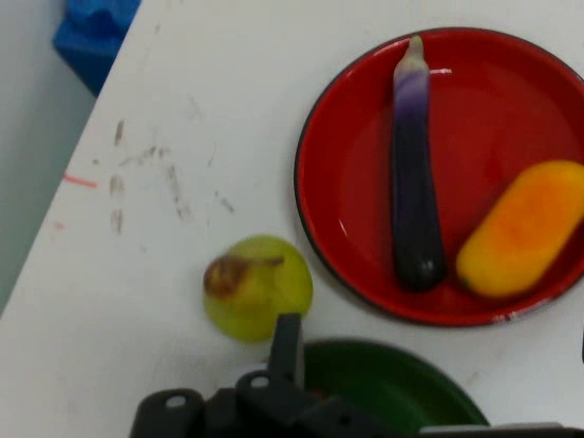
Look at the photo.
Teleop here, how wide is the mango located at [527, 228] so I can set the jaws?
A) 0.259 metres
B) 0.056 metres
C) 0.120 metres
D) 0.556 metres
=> B
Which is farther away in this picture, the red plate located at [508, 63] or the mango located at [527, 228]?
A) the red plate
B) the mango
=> A
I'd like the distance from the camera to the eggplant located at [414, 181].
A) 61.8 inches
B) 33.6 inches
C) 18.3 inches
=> C
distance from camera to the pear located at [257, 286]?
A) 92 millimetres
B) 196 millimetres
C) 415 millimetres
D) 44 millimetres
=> C
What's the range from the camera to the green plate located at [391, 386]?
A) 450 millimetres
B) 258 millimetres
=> A
